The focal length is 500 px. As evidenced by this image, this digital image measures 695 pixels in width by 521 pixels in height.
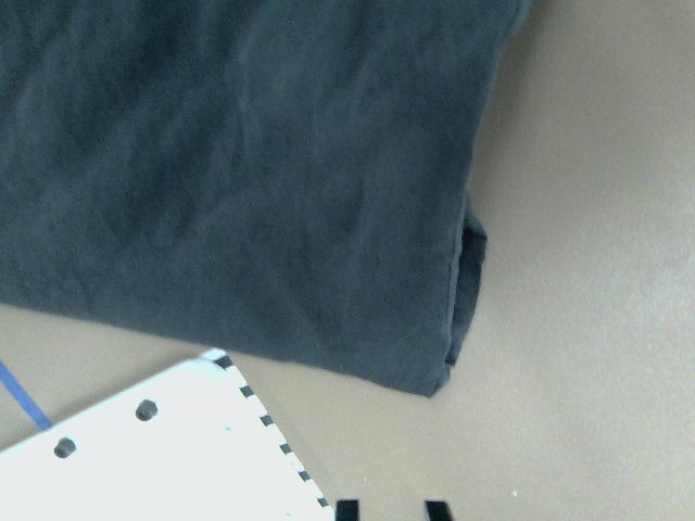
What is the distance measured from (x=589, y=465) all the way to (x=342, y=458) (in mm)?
122

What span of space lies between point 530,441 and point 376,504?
0.291 feet

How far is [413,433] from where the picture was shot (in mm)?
254

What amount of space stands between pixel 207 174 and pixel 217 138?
17 mm

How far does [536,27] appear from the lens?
0.631ft

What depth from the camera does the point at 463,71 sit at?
7.07 inches

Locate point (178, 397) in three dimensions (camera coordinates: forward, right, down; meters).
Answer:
(0.266, -0.090, 0.074)

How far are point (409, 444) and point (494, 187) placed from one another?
136 millimetres

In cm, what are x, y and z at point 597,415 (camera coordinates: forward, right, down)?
(23.6, 11.7, 7.4)

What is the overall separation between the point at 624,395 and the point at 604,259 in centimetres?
6.7

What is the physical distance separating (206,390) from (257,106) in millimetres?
147

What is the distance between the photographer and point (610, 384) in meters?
0.231

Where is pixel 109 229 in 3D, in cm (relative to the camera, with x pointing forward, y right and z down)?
(23.9, -11.4, -1.4)

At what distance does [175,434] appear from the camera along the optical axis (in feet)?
0.889

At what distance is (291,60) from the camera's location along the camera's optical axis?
7.97 inches

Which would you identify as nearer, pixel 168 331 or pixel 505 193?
pixel 505 193

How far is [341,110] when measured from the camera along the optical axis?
200 mm

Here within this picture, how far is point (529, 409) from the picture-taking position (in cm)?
24.1

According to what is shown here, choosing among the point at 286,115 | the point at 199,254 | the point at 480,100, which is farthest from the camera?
the point at 199,254

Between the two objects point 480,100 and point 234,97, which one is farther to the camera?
point 234,97

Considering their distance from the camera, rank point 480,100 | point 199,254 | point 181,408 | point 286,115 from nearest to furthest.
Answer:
point 480,100
point 286,115
point 199,254
point 181,408

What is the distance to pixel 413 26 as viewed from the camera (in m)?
0.183

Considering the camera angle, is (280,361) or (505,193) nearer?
(505,193)
